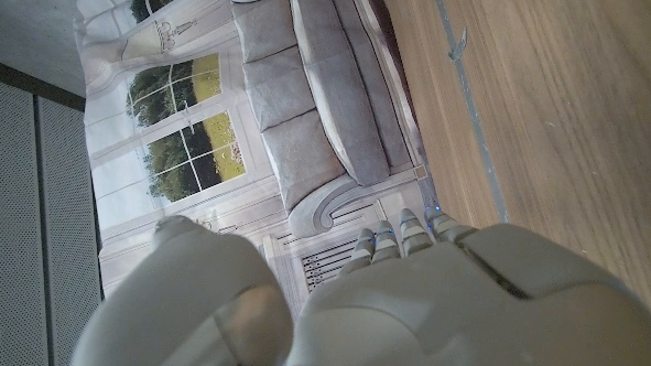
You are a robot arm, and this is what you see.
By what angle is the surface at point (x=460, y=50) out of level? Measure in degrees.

0 degrees

